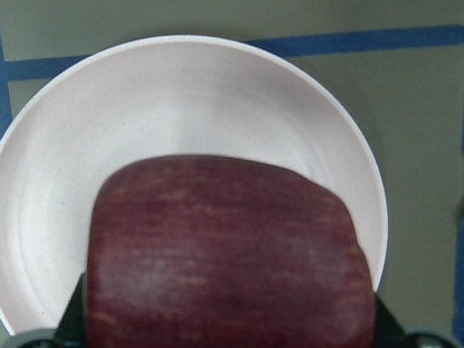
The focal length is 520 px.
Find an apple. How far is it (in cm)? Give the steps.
Location: (230, 306)
Edges: (85, 298), (373, 298)
Apparent span = 373 - 85 = 288 px
True span ~ 6.6 cm
Depth = focal length * true span / apparent span = 520 * 6.6 / 288 = 11.9 cm
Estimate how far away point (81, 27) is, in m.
0.258
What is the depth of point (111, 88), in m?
0.251
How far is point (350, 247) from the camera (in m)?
0.123
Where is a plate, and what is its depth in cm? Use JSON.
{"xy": [163, 94], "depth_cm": 25.8}
